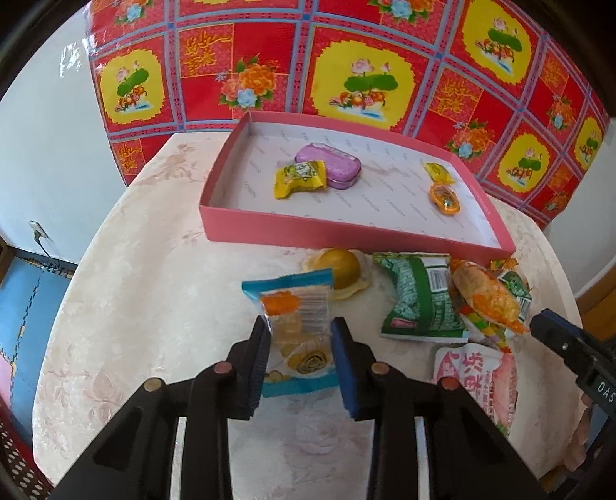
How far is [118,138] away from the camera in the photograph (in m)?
0.24

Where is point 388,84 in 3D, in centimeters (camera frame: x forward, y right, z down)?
(19.1, 9.9, -19.6)

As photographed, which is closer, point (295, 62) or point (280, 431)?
point (280, 431)

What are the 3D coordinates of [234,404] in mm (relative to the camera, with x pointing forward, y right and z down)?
(64, -21, 46)

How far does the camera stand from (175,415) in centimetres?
6.1

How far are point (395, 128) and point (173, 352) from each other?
0.31 m

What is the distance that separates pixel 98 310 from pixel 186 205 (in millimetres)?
106

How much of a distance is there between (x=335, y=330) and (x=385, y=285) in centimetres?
6.4

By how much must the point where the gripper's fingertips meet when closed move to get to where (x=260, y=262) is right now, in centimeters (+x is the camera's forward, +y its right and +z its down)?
(2.1, -2.4, -3.5)

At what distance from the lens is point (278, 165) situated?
211 millimetres

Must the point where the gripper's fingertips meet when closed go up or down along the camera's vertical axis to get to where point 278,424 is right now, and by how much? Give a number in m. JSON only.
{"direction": "down", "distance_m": 0.047}

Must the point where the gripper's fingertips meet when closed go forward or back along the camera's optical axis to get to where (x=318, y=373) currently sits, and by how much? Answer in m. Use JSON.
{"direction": "back", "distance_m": 0.024}

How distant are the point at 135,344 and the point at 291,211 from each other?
0.471 feet

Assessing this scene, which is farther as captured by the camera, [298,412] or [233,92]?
[233,92]

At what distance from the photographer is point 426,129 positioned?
22.8 cm

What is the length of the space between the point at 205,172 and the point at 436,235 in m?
0.22

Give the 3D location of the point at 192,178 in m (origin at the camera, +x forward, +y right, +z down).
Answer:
(0.192, -0.097, -0.077)

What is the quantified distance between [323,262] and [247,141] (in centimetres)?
17.4

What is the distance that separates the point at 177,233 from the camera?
6.11 inches

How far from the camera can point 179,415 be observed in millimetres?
62

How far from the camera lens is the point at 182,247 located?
15.0 centimetres

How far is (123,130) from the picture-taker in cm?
22.9

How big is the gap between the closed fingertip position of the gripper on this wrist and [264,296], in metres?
0.03

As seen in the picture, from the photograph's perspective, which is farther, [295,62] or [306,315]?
[295,62]

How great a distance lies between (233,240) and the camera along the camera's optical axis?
0.506 feet

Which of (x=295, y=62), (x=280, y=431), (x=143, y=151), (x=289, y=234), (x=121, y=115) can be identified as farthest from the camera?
(x=143, y=151)

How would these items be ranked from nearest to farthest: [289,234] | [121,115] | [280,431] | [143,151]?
1. [280,431]
2. [289,234]
3. [121,115]
4. [143,151]
